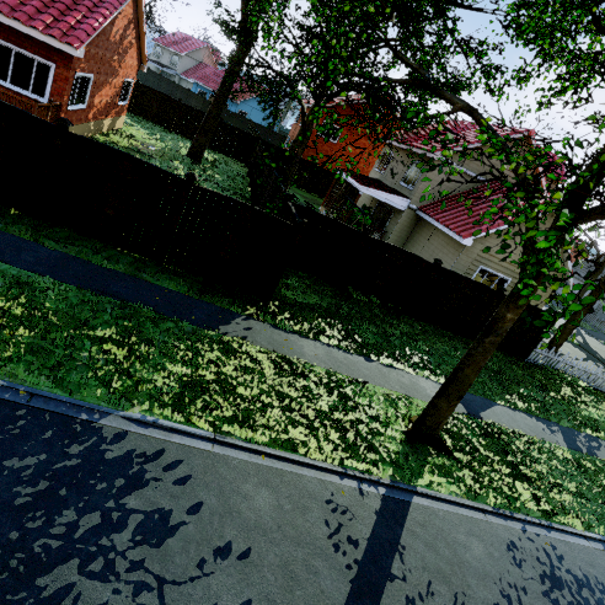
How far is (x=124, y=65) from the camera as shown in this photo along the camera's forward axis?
18.4 metres

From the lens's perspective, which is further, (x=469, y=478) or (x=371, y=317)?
(x=371, y=317)

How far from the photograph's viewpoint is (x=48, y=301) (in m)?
7.04

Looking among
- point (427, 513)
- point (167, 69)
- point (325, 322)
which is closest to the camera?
point (427, 513)

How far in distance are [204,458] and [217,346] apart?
2789 millimetres

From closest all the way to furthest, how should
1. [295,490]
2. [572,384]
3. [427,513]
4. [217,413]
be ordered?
[295,490] < [217,413] < [427,513] < [572,384]

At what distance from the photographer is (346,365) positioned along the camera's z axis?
10466 millimetres

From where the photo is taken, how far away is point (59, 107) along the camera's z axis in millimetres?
13253

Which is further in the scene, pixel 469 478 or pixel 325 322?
pixel 325 322

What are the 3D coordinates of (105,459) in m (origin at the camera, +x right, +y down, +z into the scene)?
(-2.69, 2.11, 5.32)

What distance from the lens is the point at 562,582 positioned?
7.76m

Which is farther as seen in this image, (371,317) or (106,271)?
(371,317)

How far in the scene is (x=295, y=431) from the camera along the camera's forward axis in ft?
24.7

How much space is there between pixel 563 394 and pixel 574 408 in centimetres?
105

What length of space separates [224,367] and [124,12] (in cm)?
1700

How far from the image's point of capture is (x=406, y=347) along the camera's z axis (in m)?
13.3

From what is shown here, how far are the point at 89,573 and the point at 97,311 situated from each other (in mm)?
4658

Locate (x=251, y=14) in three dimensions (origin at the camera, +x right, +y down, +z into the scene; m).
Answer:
(-2.18, -12.29, 15.70)

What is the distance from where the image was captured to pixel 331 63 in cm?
724

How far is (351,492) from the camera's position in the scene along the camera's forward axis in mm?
7073

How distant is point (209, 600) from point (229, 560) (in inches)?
20.1

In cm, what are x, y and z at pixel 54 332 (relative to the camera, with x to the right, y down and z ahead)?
(-429, 51, 654)

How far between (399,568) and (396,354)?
671cm
